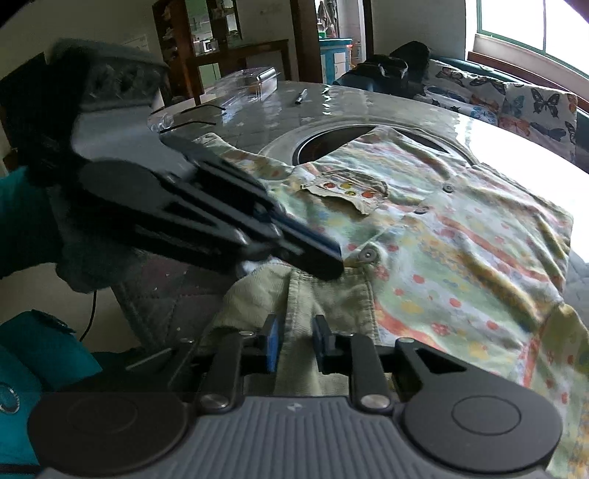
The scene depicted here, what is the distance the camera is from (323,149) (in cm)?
37.7

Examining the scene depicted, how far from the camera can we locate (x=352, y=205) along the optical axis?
262 mm

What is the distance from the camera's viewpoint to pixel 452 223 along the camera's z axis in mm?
232

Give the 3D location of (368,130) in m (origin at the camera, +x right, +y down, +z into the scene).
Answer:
(0.124, -0.212, 0.416)

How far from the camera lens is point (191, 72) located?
3.175 meters

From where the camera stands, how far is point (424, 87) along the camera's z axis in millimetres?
1457

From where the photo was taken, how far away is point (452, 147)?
36.2 centimetres

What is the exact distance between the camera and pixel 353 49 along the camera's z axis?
3.136m

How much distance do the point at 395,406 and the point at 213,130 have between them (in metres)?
0.550

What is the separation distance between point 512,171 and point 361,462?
0.453 meters

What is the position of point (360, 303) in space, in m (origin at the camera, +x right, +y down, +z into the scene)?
(0.044, 0.032, 0.179)

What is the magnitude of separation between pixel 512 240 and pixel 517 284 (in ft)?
0.198

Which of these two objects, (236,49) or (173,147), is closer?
(173,147)

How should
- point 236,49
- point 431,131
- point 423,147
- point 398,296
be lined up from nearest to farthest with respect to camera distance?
point 398,296
point 423,147
point 431,131
point 236,49

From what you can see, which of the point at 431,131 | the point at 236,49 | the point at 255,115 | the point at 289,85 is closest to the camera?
the point at 431,131

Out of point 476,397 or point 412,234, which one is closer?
point 476,397

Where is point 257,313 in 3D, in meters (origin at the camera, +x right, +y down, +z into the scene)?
(-0.023, 0.035, 0.164)

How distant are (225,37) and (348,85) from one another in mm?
2125

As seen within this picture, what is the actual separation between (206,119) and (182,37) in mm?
4446

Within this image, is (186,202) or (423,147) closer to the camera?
(186,202)

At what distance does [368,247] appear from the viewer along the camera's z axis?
0.204 meters

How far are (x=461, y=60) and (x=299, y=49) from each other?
5.252 ft

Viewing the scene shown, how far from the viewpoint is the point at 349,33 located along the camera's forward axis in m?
3.122
